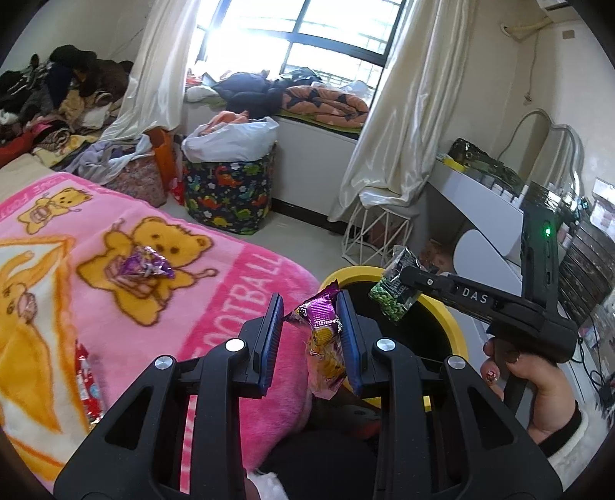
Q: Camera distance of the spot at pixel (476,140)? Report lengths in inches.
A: Its depth is about 45.0 inches.
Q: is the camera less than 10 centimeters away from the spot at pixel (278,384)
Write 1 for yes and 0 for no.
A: 0
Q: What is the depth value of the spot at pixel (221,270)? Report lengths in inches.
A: Roughly 13.5 inches.
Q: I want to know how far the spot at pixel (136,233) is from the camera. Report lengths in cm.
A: Close to 32.5 centimeters.
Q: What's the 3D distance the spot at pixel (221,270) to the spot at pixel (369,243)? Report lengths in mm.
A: 1351 millimeters
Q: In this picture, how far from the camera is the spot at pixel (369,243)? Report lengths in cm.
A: It's 157.5 centimeters away.
